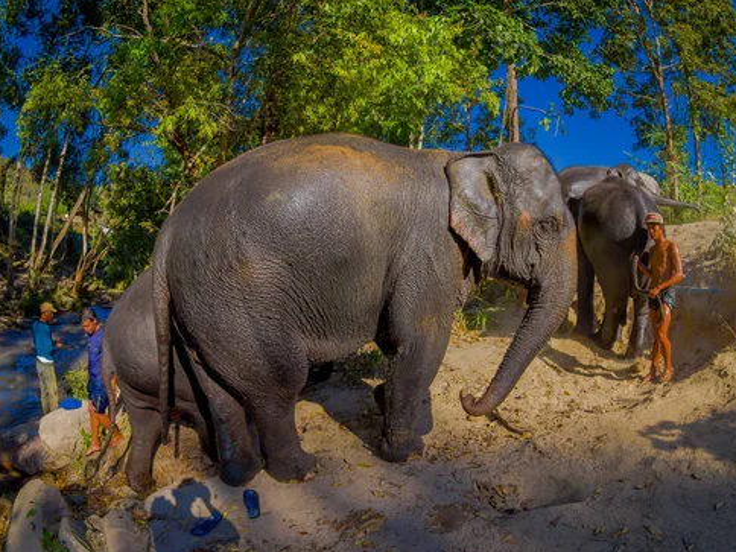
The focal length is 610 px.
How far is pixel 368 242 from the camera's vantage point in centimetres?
513

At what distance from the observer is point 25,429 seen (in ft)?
23.4

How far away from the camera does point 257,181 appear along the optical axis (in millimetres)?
4952

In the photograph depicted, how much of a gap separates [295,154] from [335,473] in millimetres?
2874

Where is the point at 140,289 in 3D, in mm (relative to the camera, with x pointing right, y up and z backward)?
(-2209, -133, -6024)

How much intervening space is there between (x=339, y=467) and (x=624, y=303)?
14.4 feet

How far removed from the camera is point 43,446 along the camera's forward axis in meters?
6.89

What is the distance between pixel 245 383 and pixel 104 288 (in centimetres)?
1867

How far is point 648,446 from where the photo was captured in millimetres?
4956

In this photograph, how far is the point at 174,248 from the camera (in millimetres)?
5135

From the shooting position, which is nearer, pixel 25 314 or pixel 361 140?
pixel 361 140

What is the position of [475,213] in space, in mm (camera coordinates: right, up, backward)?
(939, 546, -5356)

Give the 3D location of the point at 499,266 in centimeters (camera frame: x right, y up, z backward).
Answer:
(122, 8, -568)

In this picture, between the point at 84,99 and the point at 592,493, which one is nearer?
the point at 592,493

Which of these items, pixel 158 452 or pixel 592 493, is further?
pixel 158 452

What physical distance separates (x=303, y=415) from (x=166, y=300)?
2.47 m

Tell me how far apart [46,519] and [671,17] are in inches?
869

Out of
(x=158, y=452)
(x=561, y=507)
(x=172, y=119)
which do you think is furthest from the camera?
(x=172, y=119)

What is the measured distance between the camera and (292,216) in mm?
4878

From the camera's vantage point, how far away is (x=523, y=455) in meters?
5.46

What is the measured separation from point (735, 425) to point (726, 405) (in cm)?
40

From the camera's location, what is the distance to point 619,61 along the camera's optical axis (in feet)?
68.2

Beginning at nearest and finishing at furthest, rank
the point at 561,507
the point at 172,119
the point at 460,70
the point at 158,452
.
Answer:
1. the point at 561,507
2. the point at 158,452
3. the point at 172,119
4. the point at 460,70
